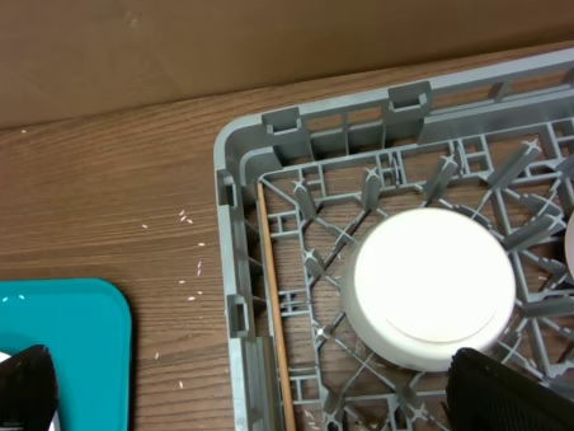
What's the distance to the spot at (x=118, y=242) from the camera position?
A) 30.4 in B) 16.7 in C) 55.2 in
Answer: B
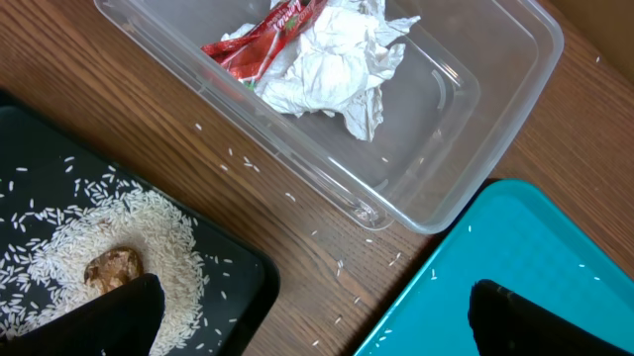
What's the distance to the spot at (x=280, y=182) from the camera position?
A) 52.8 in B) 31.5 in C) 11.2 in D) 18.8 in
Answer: C
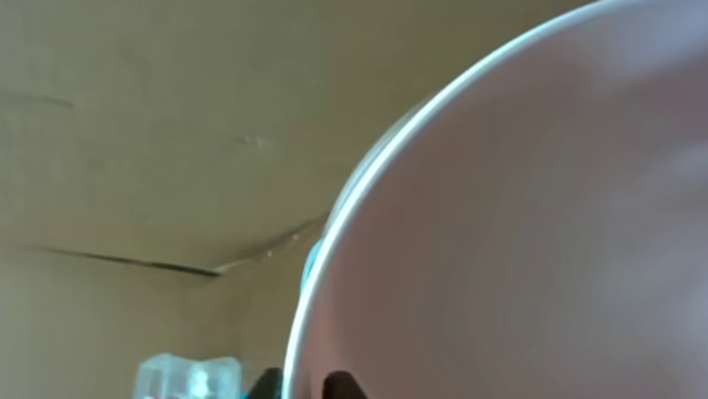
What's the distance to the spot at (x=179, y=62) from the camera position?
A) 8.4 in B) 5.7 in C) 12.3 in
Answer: C
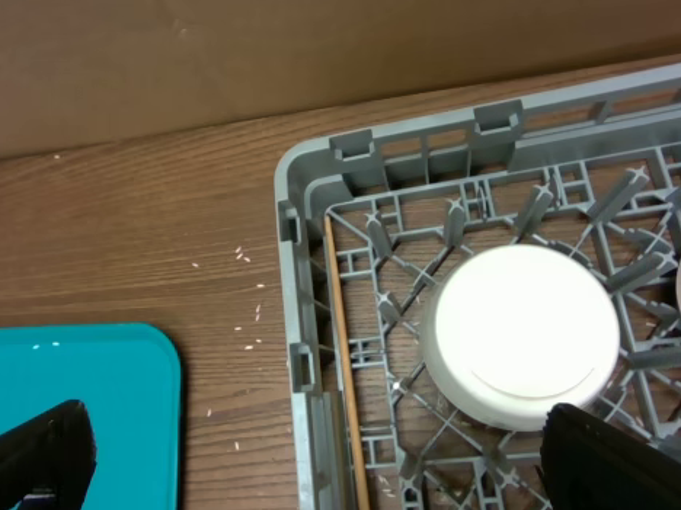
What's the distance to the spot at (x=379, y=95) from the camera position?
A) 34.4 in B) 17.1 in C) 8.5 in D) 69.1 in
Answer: B
